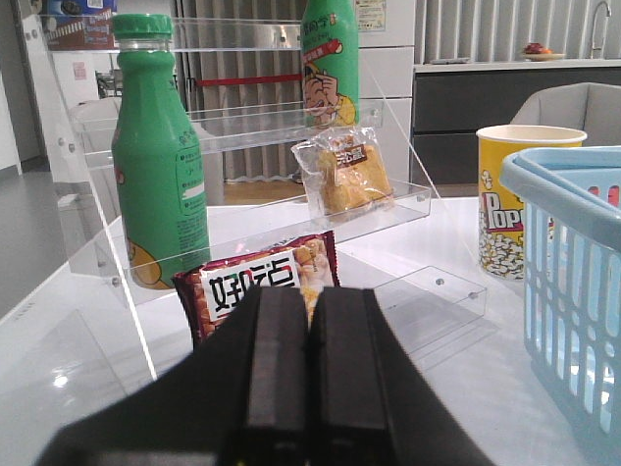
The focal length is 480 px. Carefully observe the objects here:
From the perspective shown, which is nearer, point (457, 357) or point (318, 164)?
point (457, 357)

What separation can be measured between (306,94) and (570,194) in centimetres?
31.7

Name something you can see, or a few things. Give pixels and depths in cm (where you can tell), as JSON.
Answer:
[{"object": "bread", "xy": [349, 175], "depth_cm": 50.2}, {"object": "popcorn cup", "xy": [500, 182]}, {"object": "maroon-edged cracker pack", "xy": [262, 279]}]

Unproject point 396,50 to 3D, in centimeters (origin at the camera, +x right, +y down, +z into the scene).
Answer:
(53.5, -113.1, 294.6)

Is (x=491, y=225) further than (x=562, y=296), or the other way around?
(x=491, y=225)

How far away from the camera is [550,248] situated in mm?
366

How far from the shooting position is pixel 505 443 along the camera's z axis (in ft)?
1.170

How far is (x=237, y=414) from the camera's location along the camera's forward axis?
0.233 feet

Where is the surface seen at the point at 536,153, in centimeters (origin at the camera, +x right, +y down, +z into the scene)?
(19.6, -6.9, 41.8)

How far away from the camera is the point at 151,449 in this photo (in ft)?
0.199

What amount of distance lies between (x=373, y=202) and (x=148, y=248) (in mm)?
239

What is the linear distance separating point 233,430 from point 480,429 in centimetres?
35.4

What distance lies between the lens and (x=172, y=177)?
35.7cm

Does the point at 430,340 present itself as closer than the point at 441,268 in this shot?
Yes

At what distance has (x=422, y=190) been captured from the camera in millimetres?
548

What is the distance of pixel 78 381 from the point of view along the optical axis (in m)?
0.446

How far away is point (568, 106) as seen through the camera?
1.555 meters

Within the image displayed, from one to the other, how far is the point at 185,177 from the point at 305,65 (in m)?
0.234
